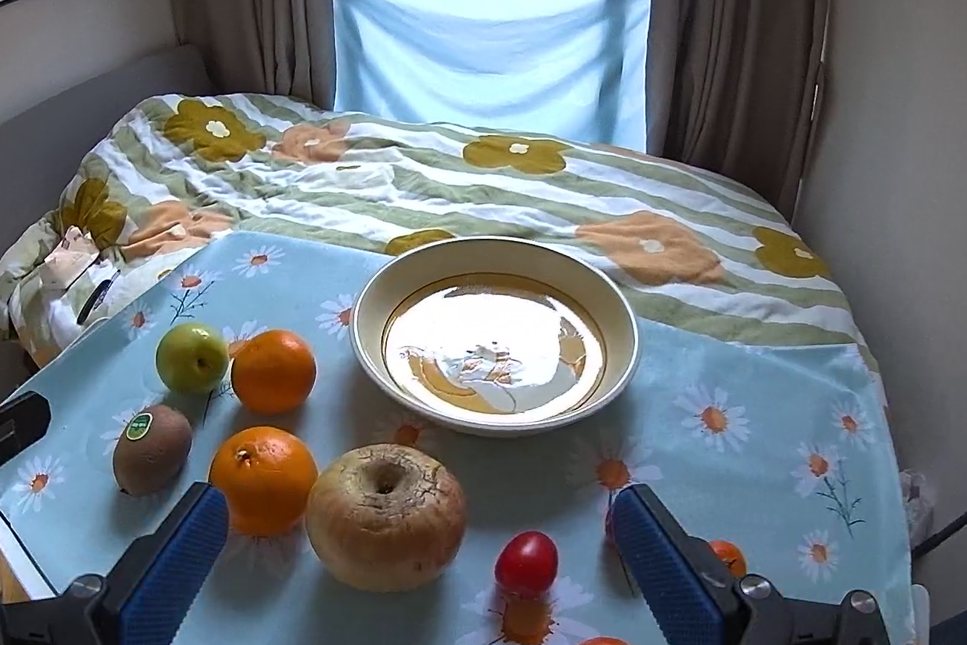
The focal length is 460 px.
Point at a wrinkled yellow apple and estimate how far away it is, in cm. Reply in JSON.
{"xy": [387, 514], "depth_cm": 17.5}
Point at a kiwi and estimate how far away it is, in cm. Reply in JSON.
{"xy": [151, 459], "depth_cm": 23.4}
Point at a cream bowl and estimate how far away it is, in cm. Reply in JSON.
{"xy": [373, 299], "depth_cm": 33.0}
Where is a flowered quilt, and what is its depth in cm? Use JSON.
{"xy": [490, 187], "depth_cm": 91.0}
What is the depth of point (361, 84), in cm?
145.4
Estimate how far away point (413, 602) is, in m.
0.203
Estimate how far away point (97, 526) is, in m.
0.227
